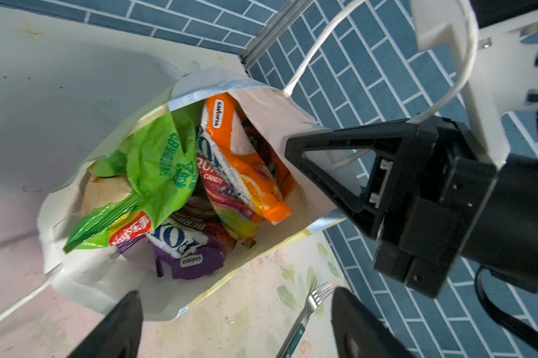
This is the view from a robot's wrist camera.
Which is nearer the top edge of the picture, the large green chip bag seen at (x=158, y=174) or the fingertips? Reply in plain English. The large green chip bag seen at (x=158, y=174) is nearer the top of the picture than the fingertips.
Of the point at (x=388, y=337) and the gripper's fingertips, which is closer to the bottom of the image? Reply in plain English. The point at (x=388, y=337) is closer to the bottom edge than the gripper's fingertips.
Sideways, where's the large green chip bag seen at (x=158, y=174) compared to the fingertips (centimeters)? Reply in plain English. Estimate: 5.4 cm left.
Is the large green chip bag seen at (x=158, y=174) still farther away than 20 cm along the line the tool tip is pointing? Nope
